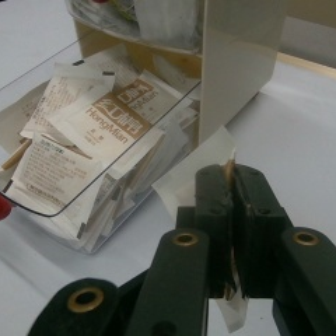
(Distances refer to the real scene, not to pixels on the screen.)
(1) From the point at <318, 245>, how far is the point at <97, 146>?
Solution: Just about 6.6 in.
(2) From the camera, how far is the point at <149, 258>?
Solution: Around 8.2 in.
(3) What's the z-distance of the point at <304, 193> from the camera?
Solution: It's 9.5 in away.
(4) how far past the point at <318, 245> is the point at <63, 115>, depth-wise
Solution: Something like 6.0 in.
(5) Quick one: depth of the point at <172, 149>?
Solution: It's 8.9 in away.
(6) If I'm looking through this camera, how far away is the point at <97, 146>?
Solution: It's about 8.2 in away.
